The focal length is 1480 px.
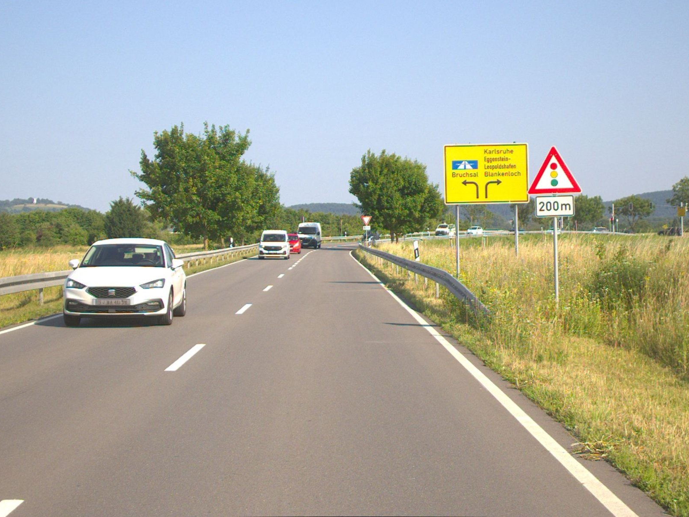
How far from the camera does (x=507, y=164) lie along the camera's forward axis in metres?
43.6

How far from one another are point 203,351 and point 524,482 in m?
10.4

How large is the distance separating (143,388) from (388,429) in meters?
3.82

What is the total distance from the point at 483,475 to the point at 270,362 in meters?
8.43

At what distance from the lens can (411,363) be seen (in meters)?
17.5

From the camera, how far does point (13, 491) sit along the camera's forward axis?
8803mm

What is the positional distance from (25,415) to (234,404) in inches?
74.6

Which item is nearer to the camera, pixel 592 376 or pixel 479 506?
pixel 479 506

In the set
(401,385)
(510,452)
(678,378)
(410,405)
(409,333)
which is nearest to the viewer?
(510,452)

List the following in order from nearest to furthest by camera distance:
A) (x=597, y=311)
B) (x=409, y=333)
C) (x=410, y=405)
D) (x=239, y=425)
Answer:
(x=239, y=425)
(x=410, y=405)
(x=409, y=333)
(x=597, y=311)

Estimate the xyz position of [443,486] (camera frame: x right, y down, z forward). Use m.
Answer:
(0.61, 1.39, 9.03)

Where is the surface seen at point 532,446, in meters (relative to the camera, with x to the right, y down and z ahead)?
(1.36, 1.36, 10.70)

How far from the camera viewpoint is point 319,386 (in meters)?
14.9

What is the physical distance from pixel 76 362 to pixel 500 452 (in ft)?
27.2

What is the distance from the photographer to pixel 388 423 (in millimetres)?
11928

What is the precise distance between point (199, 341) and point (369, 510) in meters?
12.7

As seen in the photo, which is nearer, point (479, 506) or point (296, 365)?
point (479, 506)

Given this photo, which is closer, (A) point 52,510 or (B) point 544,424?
(A) point 52,510

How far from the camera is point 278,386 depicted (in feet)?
48.4

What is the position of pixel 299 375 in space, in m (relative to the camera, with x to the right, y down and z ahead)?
(-0.49, 1.25, 15.87)

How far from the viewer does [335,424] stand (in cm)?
1193

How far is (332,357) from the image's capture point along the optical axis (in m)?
18.3

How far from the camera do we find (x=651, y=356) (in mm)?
18346
